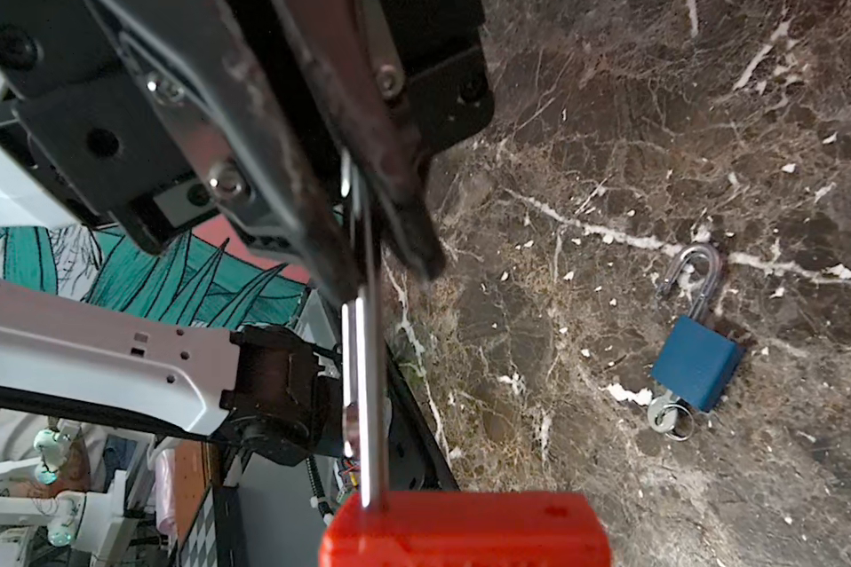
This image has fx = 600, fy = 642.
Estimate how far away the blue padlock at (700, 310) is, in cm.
30.4
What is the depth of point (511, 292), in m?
0.44
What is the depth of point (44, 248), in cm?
66.1
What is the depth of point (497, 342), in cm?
44.3
